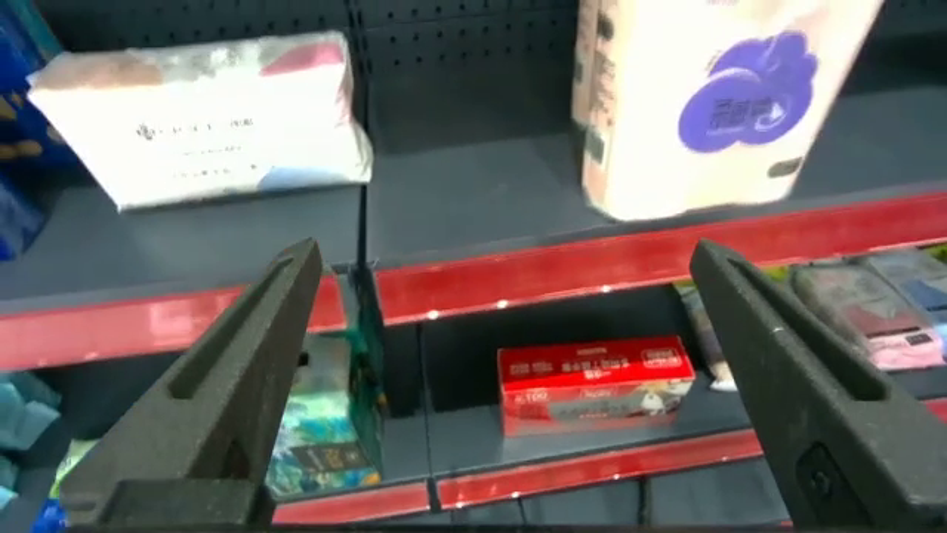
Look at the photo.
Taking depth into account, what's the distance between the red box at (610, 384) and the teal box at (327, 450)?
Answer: Looks like 339 mm.
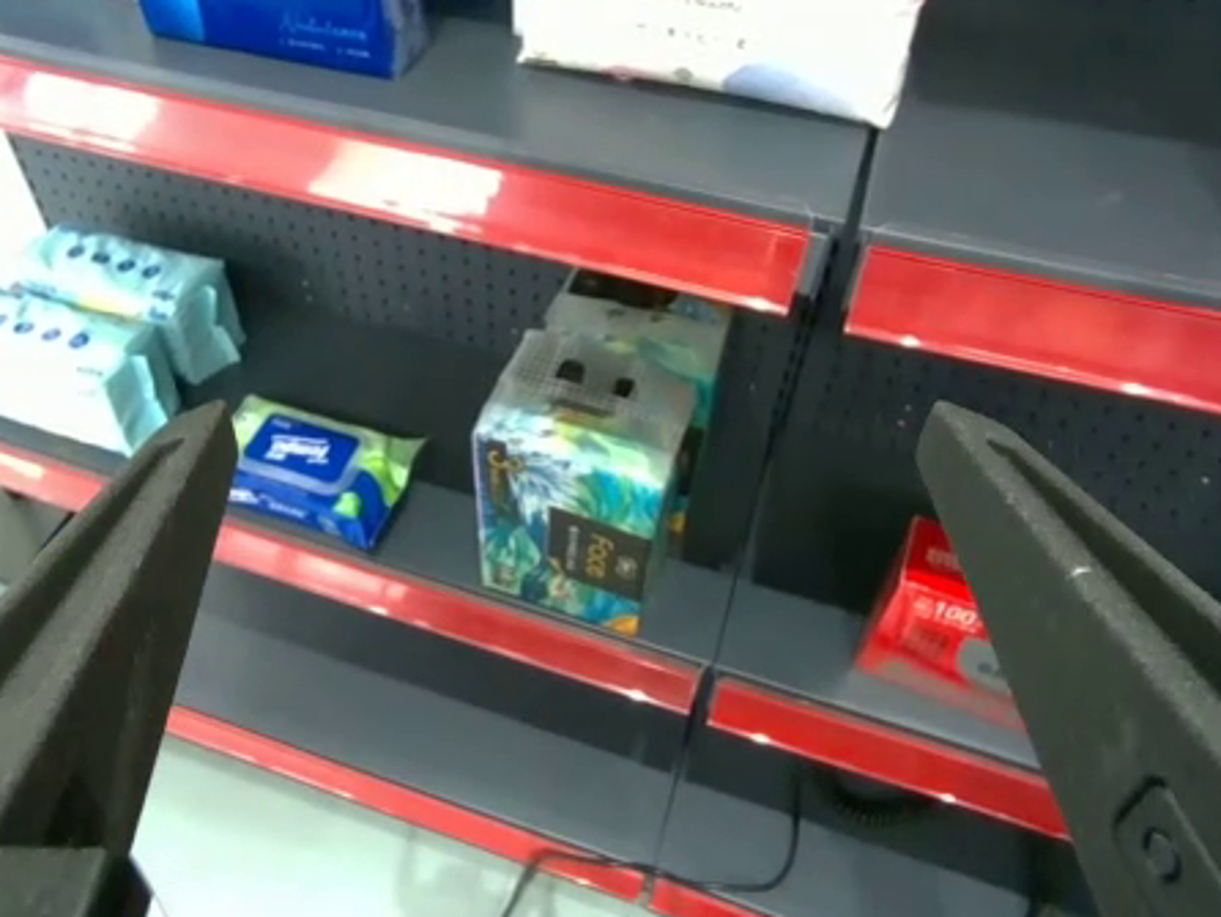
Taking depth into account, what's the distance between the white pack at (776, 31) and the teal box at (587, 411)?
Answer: Looks like 259 mm.
